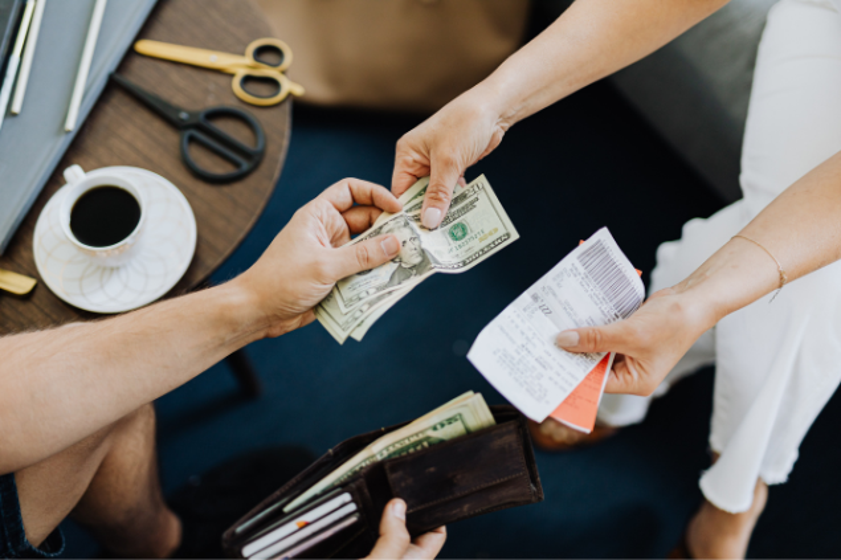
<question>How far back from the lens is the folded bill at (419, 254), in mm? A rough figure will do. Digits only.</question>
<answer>510</answer>
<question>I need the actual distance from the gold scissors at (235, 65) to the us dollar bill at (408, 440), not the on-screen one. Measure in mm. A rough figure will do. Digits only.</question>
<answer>340</answer>
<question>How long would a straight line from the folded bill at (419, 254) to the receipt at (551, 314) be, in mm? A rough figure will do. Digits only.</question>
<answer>111</answer>
